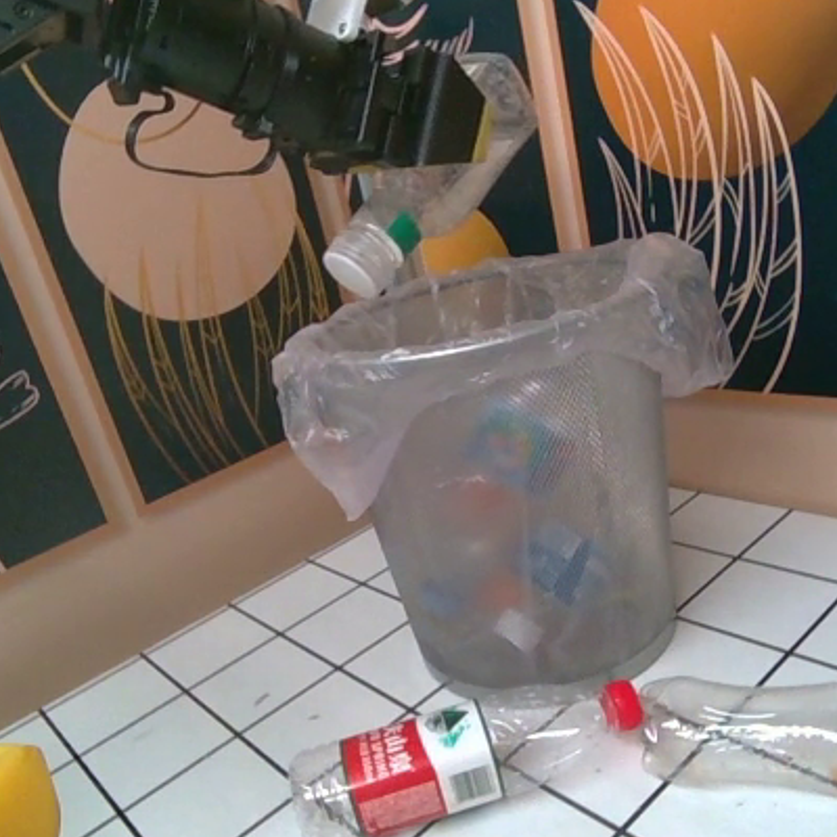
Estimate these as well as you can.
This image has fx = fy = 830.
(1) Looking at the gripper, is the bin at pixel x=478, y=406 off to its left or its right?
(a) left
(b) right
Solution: b
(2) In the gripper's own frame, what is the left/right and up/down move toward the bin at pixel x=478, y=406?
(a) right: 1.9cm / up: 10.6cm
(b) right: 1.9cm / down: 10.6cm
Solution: b
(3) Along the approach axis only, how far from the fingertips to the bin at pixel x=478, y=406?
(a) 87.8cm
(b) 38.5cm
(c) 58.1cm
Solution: b
